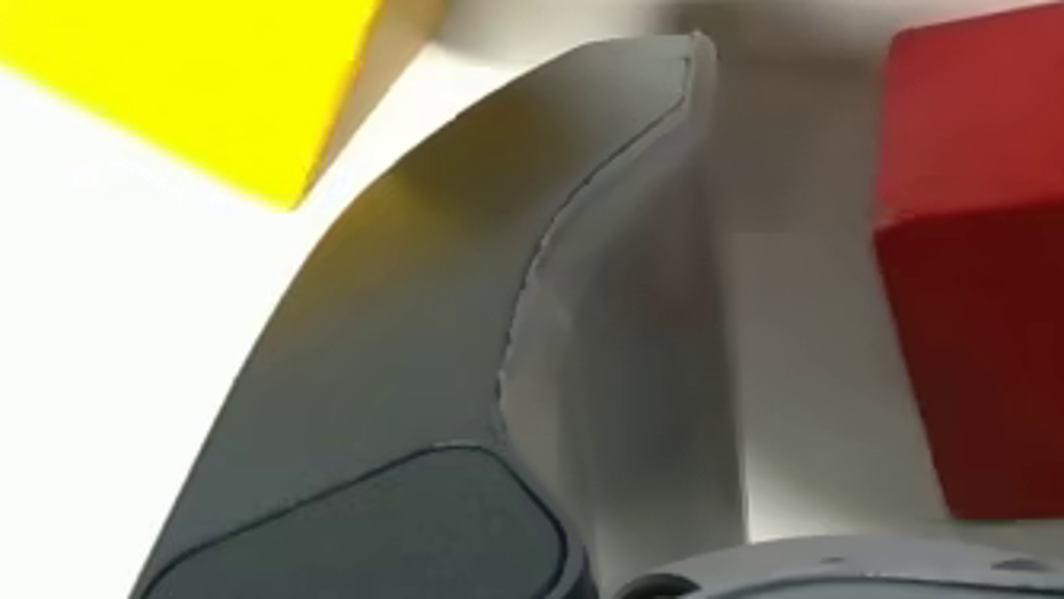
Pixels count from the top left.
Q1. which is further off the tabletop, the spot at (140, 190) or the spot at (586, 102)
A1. It's the spot at (586, 102).

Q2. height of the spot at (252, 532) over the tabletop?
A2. Its height is 8.9 centimeters.

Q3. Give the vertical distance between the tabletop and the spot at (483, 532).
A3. It's 8.9 centimeters up.

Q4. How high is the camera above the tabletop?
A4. It's 13.5 centimeters up.

